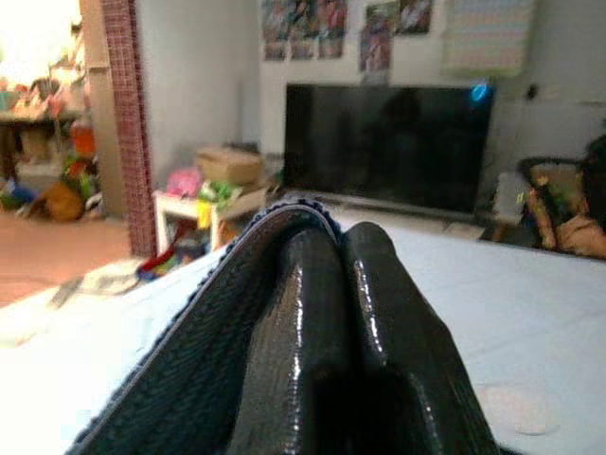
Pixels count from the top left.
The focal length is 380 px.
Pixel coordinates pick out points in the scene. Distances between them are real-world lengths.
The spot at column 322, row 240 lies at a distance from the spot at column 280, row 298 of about 2.2 cm.
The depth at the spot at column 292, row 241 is 8.9 cm.
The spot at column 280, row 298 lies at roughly 6.8 cm from the camera.
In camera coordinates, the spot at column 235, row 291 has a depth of 8.2 cm.
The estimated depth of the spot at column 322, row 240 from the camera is 8.6 cm.
